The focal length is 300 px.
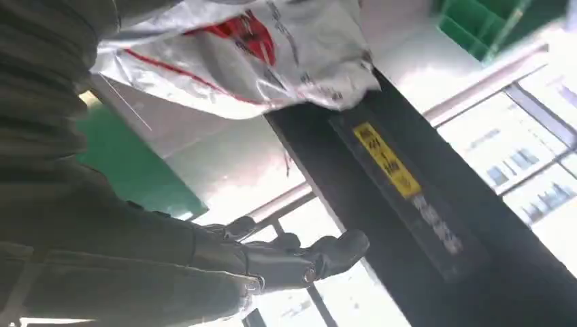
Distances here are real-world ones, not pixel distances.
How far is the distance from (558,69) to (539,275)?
250.8 centimetres

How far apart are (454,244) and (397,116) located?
0.136 meters

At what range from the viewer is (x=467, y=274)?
0.797 ft

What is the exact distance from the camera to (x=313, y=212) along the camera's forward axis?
2346 millimetres

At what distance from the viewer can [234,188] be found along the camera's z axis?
0.608 m

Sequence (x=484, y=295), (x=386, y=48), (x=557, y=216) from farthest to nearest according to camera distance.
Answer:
(x=557, y=216)
(x=386, y=48)
(x=484, y=295)

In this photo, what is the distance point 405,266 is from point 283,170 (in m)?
0.431

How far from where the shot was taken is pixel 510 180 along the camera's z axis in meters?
2.028

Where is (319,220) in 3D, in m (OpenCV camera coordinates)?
(0.242, 0.431, 2.323)

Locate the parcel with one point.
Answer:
(272, 50)

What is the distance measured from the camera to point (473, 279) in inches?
9.48

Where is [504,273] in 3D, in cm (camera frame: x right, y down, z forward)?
(17.8, 8.9, 24.0)

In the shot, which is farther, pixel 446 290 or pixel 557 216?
pixel 557 216

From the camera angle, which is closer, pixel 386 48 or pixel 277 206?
pixel 386 48

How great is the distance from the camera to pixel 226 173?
20.97 inches

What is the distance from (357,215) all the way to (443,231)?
7.6 centimetres

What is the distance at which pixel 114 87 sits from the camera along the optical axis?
0.259 meters

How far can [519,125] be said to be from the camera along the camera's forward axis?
2.059m
